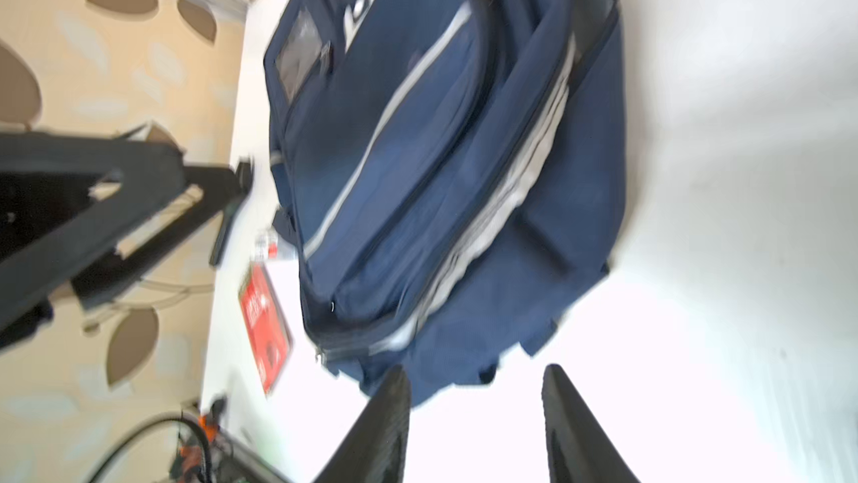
How long is a straight line from the fingertips to the bag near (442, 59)? A rough figure will do. Don't use digits.
One hundred fifty-six millimetres.

